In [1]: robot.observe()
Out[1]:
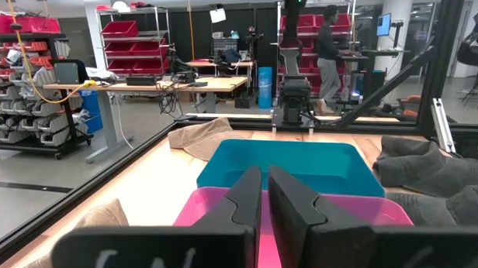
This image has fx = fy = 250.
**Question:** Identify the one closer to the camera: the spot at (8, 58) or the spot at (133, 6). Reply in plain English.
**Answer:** Measured from the camera, the closer of the spot at (8, 58) and the spot at (133, 6) is the spot at (8, 58).

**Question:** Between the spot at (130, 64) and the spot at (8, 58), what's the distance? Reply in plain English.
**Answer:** The Euclidean distance from the spot at (130, 64) to the spot at (8, 58) measures 2.81 m.

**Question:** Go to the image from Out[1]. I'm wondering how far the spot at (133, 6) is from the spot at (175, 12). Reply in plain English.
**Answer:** The 3D distance between the spot at (175, 12) and the spot at (133, 6) comes to 0.86 m.

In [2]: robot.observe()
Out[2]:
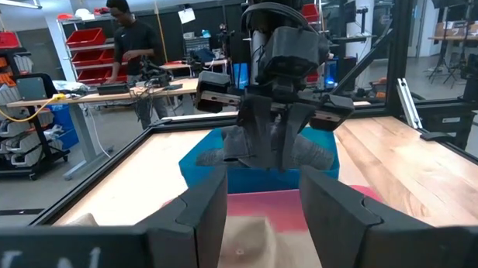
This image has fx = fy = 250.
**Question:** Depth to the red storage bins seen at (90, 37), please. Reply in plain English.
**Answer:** The z-distance from the camera to the red storage bins seen at (90, 37) is 4.93 m.

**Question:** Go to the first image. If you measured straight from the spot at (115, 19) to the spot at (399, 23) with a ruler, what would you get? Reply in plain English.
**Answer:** The spot at (399, 23) lies at a distance from the spot at (115, 19) of about 5.12 m.

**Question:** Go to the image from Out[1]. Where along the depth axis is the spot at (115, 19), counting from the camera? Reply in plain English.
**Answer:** The distance between the lens and the spot at (115, 19) is 5.16 m.

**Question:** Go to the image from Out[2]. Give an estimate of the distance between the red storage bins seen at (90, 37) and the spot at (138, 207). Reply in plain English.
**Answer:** The red storage bins seen at (90, 37) and the spot at (138, 207) sit about 5.64 m from each other.

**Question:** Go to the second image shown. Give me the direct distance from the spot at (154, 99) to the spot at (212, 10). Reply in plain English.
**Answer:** Measured in 3D, the distance from the spot at (154, 99) to the spot at (212, 10) is 2.87 m.

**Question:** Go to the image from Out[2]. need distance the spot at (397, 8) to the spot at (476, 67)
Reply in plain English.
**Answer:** In the real scene, the spot at (397, 8) and the spot at (476, 67) are separated by 0.28 m, point to point.

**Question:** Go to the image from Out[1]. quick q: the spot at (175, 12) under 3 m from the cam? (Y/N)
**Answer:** N

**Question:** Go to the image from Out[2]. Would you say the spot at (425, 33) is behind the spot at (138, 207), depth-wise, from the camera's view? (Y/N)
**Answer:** Y

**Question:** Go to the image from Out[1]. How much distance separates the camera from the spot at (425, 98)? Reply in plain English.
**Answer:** In camera coordinates, the spot at (425, 98) has a depth of 0.67 m.

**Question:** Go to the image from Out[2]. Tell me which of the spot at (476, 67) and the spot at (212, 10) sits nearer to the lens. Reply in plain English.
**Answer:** Of the spot at (476, 67) and the spot at (212, 10), the lower depth value goes to the spot at (476, 67).

